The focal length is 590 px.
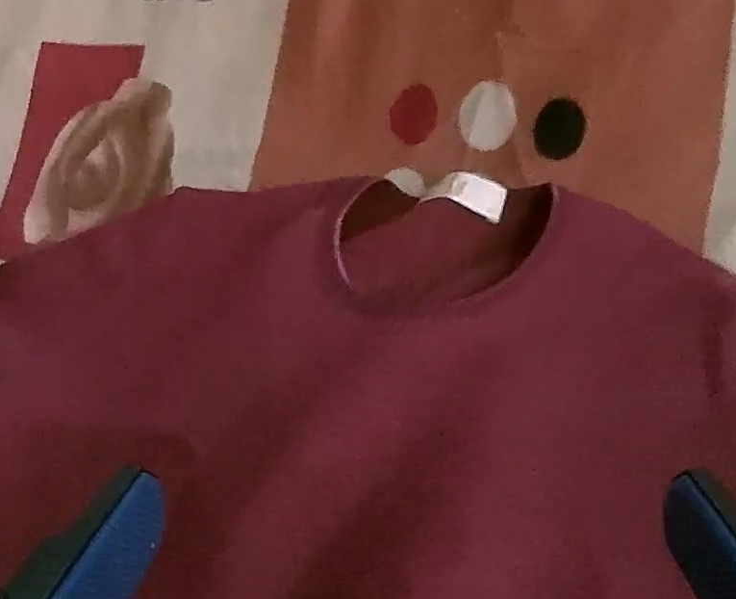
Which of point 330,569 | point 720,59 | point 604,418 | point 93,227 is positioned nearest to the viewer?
point 330,569

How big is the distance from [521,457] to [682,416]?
6.9 cm

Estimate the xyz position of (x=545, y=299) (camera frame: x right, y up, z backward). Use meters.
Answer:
(0.075, 0.000, -0.245)

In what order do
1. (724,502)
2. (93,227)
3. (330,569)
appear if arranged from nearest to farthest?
1. (724,502)
2. (330,569)
3. (93,227)

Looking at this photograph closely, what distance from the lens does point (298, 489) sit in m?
0.191

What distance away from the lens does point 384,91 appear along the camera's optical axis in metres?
0.318

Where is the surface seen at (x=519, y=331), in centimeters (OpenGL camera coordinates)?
(6.0, -1.3, -23.3)

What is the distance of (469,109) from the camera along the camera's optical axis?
0.307 meters

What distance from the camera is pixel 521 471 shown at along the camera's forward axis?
0.186 metres

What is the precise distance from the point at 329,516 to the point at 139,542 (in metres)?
0.096

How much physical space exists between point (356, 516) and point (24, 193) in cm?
31.0

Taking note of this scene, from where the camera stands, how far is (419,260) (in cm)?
26.8

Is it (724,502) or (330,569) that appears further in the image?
(330,569)

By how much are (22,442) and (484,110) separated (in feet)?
0.904

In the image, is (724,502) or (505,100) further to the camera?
(505,100)

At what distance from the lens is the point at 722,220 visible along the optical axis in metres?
0.265

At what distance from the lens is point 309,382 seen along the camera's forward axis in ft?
0.738

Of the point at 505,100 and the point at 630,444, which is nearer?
the point at 630,444

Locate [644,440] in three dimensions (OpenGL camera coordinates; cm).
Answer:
(9.8, -5.1, -19.3)

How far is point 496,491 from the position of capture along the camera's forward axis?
0.181 m

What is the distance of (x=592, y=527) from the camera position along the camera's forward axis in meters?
0.169

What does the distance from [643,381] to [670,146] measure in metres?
0.135

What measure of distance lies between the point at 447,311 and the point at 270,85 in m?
0.184
